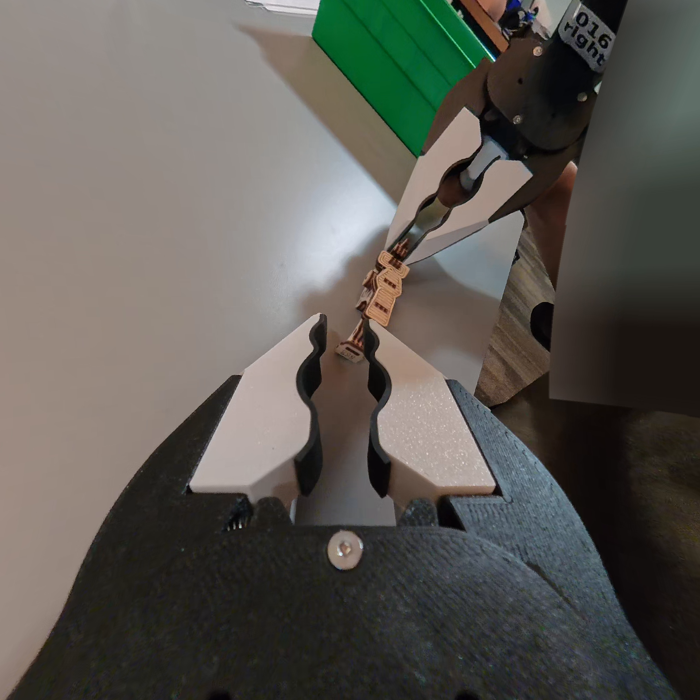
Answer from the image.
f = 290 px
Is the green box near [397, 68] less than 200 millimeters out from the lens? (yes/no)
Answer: No.
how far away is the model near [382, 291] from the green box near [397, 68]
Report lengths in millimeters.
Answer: Somewhere around 336 millimeters.
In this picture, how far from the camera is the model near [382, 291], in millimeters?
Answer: Looks like 178 millimeters.
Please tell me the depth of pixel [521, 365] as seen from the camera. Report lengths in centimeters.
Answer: About 187.5 centimeters.
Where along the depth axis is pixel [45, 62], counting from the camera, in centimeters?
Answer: Depth: 16.2 centimeters.
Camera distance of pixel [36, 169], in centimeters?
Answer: Roughly 13.8 centimeters from the viewpoint.
